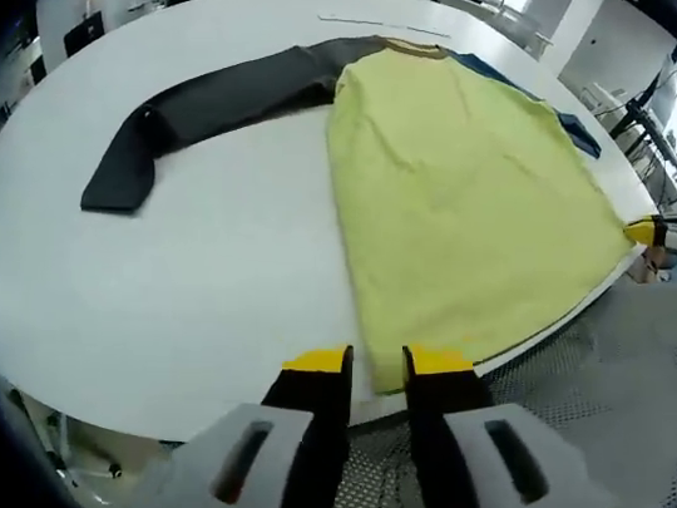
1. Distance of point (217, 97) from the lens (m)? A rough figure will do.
Roughly 0.21 metres.
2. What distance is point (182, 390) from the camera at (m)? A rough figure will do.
Somewhere near 0.12 metres.
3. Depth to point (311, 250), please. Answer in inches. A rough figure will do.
6 inches or so.
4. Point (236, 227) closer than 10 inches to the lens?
Yes
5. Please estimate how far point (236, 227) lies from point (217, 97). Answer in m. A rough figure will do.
Straight line: 0.15 metres.
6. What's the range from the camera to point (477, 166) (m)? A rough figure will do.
Maybe 0.20 metres.
